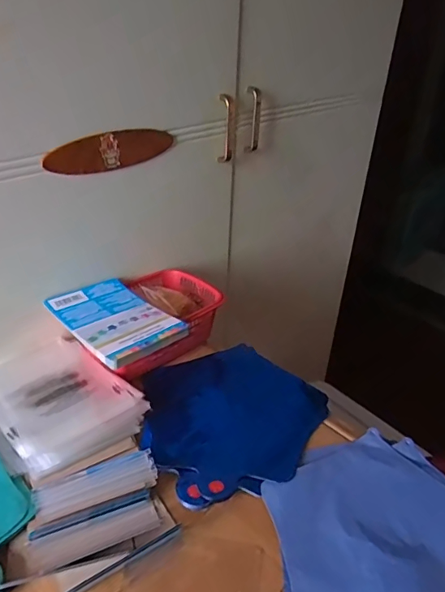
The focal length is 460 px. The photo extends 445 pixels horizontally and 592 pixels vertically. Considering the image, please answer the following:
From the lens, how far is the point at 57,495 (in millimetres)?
476

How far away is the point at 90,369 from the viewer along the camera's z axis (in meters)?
0.630

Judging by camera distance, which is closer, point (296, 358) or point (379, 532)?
point (379, 532)

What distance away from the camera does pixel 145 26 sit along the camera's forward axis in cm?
64.3

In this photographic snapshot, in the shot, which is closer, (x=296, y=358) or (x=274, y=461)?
(x=274, y=461)

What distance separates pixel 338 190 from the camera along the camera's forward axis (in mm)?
1258

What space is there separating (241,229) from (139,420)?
0.976m

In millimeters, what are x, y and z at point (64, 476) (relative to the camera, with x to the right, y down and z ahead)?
(-170, 194, 498)

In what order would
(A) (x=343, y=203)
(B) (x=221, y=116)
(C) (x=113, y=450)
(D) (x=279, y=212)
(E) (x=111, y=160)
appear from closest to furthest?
(C) (x=113, y=450), (E) (x=111, y=160), (B) (x=221, y=116), (A) (x=343, y=203), (D) (x=279, y=212)

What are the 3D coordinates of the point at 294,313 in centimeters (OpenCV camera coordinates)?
(23.4, 5.7, 151.0)

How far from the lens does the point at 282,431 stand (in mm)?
578

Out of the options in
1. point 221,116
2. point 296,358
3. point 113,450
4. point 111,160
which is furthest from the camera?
point 296,358

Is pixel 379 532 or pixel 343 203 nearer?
pixel 379 532

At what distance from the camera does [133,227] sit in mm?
738

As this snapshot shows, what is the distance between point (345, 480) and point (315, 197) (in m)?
0.943

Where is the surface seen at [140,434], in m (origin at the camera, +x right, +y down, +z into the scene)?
(-0.100, 0.169, 0.566)

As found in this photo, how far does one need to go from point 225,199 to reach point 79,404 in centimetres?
44.2

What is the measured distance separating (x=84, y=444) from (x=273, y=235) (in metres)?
1.022

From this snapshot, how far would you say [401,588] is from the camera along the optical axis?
0.427 m

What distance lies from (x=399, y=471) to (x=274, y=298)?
99.0 centimetres

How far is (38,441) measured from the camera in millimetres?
513

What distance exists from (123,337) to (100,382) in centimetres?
7.2

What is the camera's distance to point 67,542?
1.472ft
